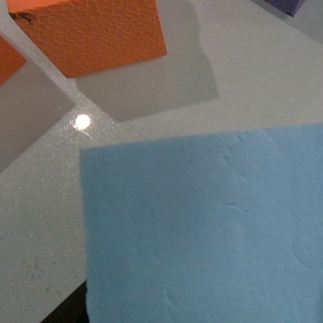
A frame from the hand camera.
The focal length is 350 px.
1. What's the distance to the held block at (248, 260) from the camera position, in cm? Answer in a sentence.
The z-distance from the camera to the held block at (248, 260) is 6.5cm.
